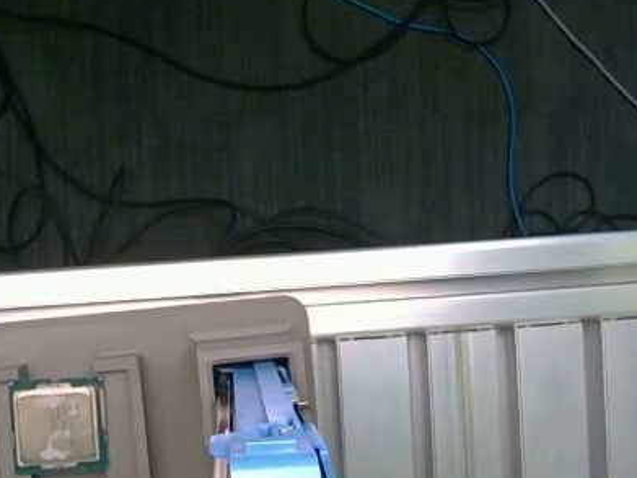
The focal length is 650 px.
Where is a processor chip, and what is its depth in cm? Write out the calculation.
Position in the image: (56, 413)
Edges: (56, 380), (61, 469)
Size in pixels = √((61 − 56)² + (469 − 380)²) = 89 px
Physical size ≈ 3.6 cm
Depth = focal length × physical size ÷ size in pixels = 650 × 3.6 ÷ 89 = 26.3 cm
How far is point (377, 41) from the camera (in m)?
1.109
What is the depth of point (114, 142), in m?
1.088
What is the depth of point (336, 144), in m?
1.108
